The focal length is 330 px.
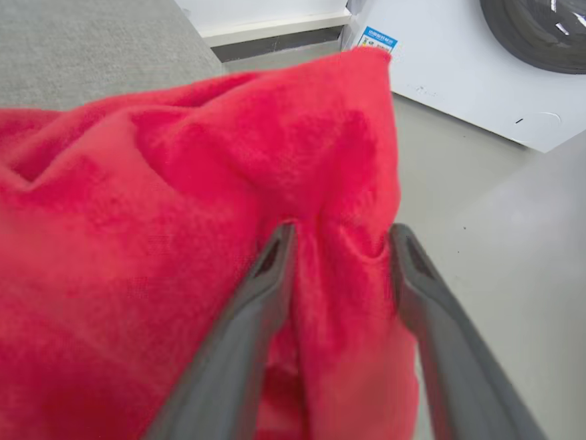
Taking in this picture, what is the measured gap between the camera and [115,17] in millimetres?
169

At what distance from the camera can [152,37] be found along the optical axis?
0.171 metres

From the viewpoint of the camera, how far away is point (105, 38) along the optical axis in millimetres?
160

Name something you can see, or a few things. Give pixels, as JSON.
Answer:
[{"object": "garment", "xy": [113, 210]}, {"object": "dark round door", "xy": [581, 17]}]

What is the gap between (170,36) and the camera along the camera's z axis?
177mm

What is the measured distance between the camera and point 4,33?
0.142m

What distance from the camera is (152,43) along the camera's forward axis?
16.9cm
